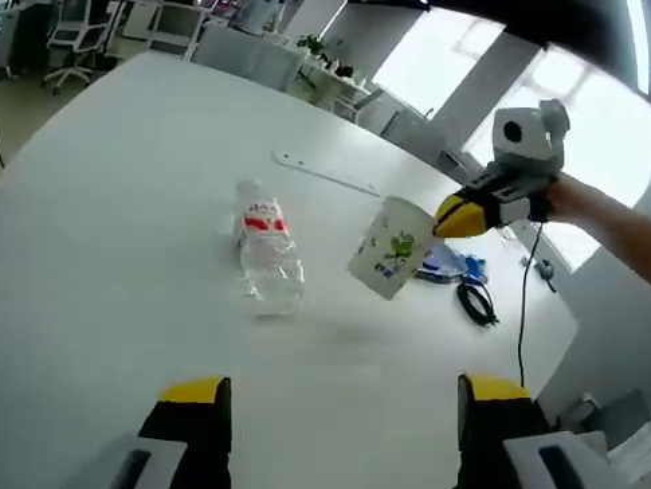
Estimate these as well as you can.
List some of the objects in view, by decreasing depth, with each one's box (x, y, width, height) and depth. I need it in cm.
1. green potted plant: [297, 34, 29, 24]; 275.2 cm
2. white office chair: [332, 89, 52, 35]; 272.7 cm
3. white office chair: [250, 39, 52, 54]; 95.8 cm
4. white office chair: [192, 24, 72, 54]; 80.8 cm
5. blue plastic package: [415, 242, 72, 43]; 57.5 cm
6. clear plastic bottle: [235, 180, 70, 136]; 26.4 cm

